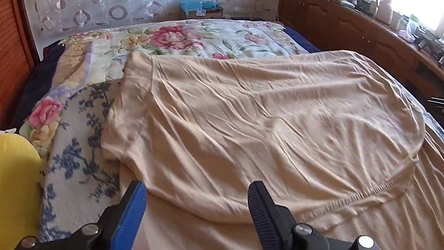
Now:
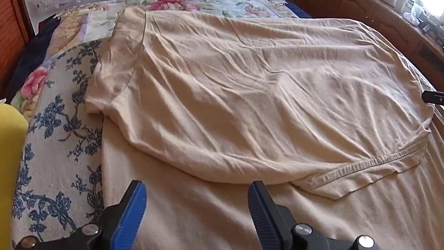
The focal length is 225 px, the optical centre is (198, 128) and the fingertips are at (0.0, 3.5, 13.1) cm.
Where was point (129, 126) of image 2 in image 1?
[144, 174]
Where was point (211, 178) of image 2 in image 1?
[216, 219]
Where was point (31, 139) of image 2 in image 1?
[52, 179]
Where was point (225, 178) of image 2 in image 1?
[227, 219]
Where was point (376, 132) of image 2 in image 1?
[363, 167]
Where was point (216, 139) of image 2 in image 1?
[219, 185]
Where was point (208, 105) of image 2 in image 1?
[212, 155]
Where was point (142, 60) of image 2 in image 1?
[152, 109]
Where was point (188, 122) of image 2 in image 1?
[195, 170]
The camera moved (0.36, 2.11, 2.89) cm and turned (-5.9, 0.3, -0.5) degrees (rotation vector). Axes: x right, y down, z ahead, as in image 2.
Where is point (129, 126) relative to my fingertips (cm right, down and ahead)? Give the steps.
Same point in image 1: (144, 174)
Lens distortion: small
Corrected for the turn = (144, 174) rotated by (5.9, -0.3, 0.5) degrees = (143, 150)
Parallax in y = 150 − 126 = 24 px
Pixels from centre = 150 − 128 = 22 px
Depth = (focal length × move down − pixels from centre × move ahead) / parallax = (225 × 2.11 − 22 × 2.89) / 24 = (474.75 − 63.58) / 24 = 411.17 / 24 = 17.1 cm
Right of the camera ≈ -5.4 cm
Down from the camera ≈ -0.1 cm
From the fingertips = (right, down, depth) − fingertips = (-5.4, -0.1, 17.1) − (0.0, 3.5, 13.1) = (-5.4, -3.6, 4.0) cm
Is that point where the fingertips would close? no
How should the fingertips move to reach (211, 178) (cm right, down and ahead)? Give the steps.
Same point in image 1: (216, 219)
Lens distortion: too large to triangulate
Estimated depth ≈ 14.0 cm
Right of the camera = (x − centre x) × depth / focal length = (211 − 198) × 14.0 / 225 = 0.8 cm
Down from the camera = (y − centre y) × depth / focal length = (178 − 128) × 14.0 / 225 = 3.1 cm
From the fingertips = (right, down, depth) − fingertips = (0.8, 3.1, 14.0) − (0.0, 3.5, 13.1) = (0.8, -0.4, 0.9) cm
Is that point where the fingertips would close? maybe
